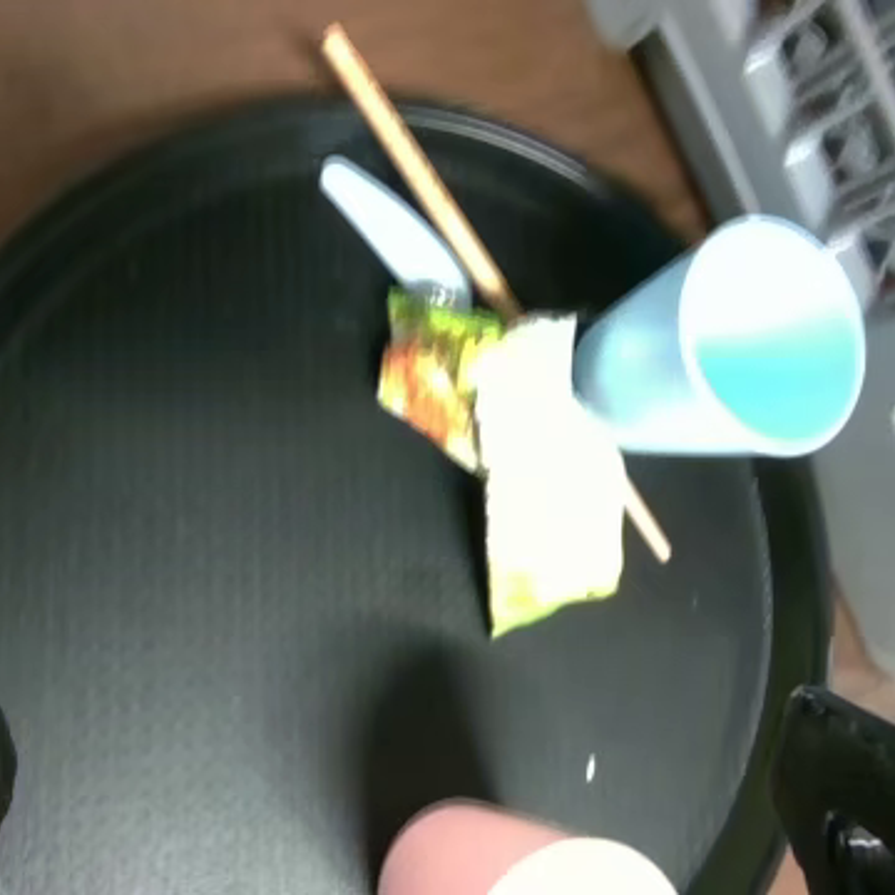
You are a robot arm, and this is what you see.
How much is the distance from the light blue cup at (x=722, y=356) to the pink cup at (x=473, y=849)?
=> Around 0.206 metres
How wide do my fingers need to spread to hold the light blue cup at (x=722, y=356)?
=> Around 0.094 metres
